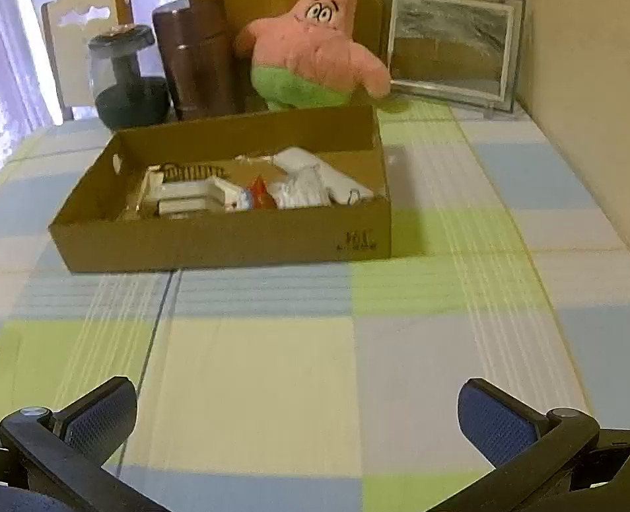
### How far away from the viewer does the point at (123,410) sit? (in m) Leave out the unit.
0.112

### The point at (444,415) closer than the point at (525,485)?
Nope.

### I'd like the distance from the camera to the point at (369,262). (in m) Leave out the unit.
0.460

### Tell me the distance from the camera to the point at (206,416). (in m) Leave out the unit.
0.346

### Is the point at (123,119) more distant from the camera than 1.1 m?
Nope.

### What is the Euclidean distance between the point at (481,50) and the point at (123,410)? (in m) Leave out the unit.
0.692

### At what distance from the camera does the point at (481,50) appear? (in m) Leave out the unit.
0.645

